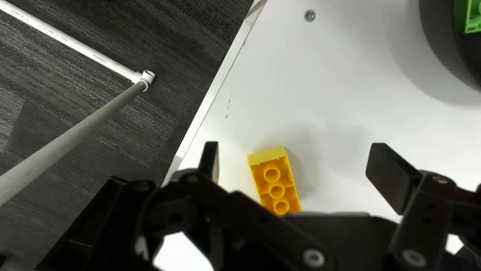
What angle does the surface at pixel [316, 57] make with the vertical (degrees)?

Around 90 deg.

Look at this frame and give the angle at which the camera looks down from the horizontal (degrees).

Around 70 deg.

